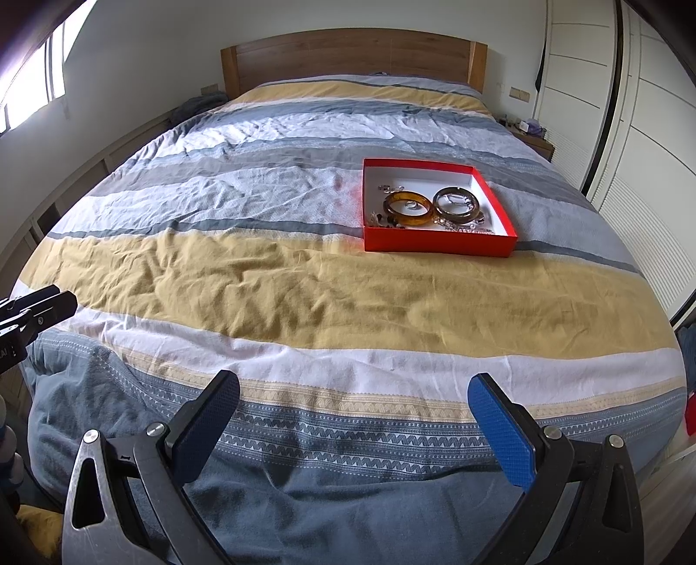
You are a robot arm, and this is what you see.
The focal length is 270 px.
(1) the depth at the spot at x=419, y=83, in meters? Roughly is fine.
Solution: 1.17 meters
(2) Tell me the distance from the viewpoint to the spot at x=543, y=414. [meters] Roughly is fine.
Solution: 0.18 meters
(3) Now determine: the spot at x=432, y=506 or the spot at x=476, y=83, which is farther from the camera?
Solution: The spot at x=476, y=83
